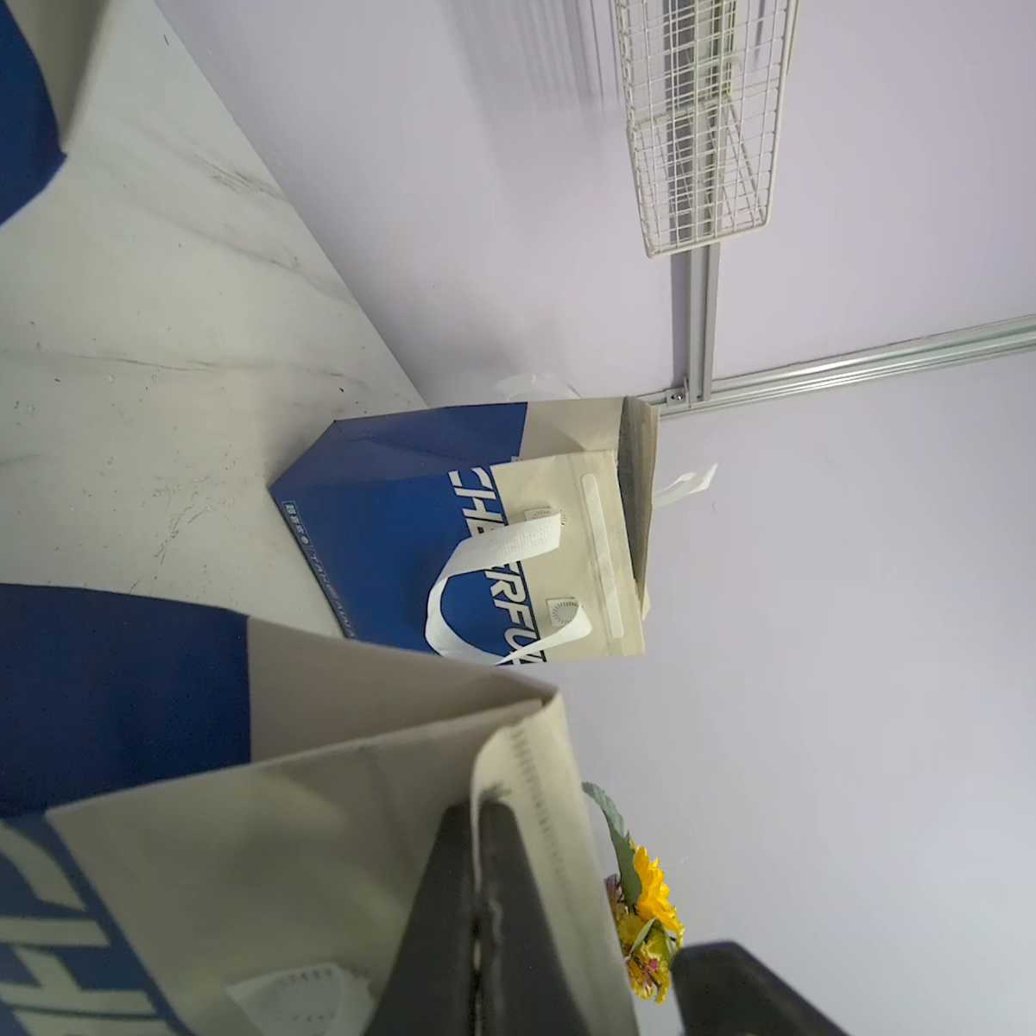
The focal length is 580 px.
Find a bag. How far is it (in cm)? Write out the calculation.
Position in the image: (470, 520)
Endpoints: (300, 543), (649, 525)
Apparent span = √((649 - 300)² + (543 - 525)²) = 349 px
True span ≈ 28.0 cm
Distance from the camera = focal length · true span / apparent span = 580 · 28.0 / 349 = 46.5 cm
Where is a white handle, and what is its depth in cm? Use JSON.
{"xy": [522, 541], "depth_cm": 41.2}
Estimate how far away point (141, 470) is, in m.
0.350
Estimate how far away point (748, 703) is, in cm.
72.2
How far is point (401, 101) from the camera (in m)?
0.505
